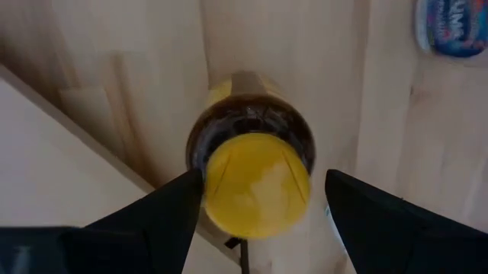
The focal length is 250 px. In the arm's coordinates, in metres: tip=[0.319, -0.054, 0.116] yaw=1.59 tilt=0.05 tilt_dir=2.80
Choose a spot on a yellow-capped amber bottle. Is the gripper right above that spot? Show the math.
Yellow-capped amber bottle: at (255, 183)
Where the gripper would land: (268, 181)
Error right in the image ~ -0.007 m
Error up in the image ~ 0.005 m
Image right, in the arm's axes = (cos(yaw), sin(yaw)) = (cos(1.59), sin(1.59)) = (-0.019, 1.000)
Image up, in the arm's axes = (-sin(yaw), cos(yaw)) = (-1.000, -0.019)
Move = error right * image right + error up * image up = -0.007 * (-0.019, 1.000) + 0.005 * (-1.000, -0.019) = (-0.005, -0.007) m
Goal = tip + move = (0.319, -0.054) + (-0.005, -0.007) = (0.314, -0.061) m
Distance to move = sqrt((-0.005)**2 + (-0.007)**2) = 0.009 m
Lined up (within 0.02 m)? 0.009 < 0.02, so yes
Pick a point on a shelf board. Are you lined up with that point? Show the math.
Shelf board: at (46, 152)
Where the gripper would land: (268, 181)
Error right in the image ~ -0.164 m
Error up in the image ~ -0.015 m (measured parallel to the ground, though from here the point appears above the landing spot)
Image right, in the arm's axes = (cos(yaw), sin(yaw)) = (cos(1.59), sin(1.59)) = (-0.019, 1.000)
Image up, in the arm's axes = (-sin(yaw), cos(yaw)) = (-1.000, -0.019)
Move = error right * image right + error up * image up = -0.164 * (-0.019, 1.000) + (-0.015) * (-1.000, -0.019) = (0.018, -0.164) m
Goal = tip + move = (0.319, -0.054) + (0.018, -0.164) = (0.337, -0.218) m
Distance to move = sqrt(0.018**2 + (-0.164)**2) = 0.165 m
Lined up (within 0.02 m)? 0.165 >= 0.02, so no
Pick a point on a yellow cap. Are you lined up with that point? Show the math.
Yellow cap: at (221, 186)
Where the gripper would land: (268, 181)
Error right in the image ~ -0.020 m
Error up in the image ~ 0.003 m
Image right, in the arm's axes = (cos(yaw), sin(yaw)) = (cos(1.59), sin(1.59)) = (-0.019, 1.000)
Image up, in the arm's axes = (-sin(yaw), cos(yaw)) = (-1.000, -0.019)
Move = error right * image right + error up * image up = -0.020 * (-0.019, 1.000) + 0.003 * (-1.000, -0.019) = (-0.003, -0.020) m
Goal = tip + move = (0.319, -0.054) + (-0.003, -0.020) = (0.316, -0.074) m
Distance to move = sqrt((-0.003)**2 + (-0.020)**2) = 0.02022 m
Lined up (within 0.02 m)? 0.02022 >= 0.02, so no
